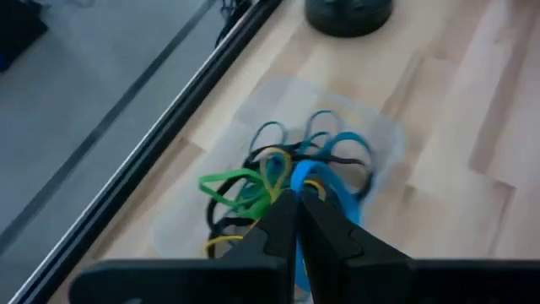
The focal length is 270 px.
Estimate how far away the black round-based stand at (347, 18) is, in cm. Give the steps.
Real size ≈ 10.9 cm
Edge pixels: (307, 18), (387, 18)
Size in pixels = 387 - 307 = 80 px
Depth = focal length · real size / size in pixels = 270 · 10.9 / 80 = 36.8 cm
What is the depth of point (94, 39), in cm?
189.8
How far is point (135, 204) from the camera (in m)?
0.327
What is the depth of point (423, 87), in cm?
32.5
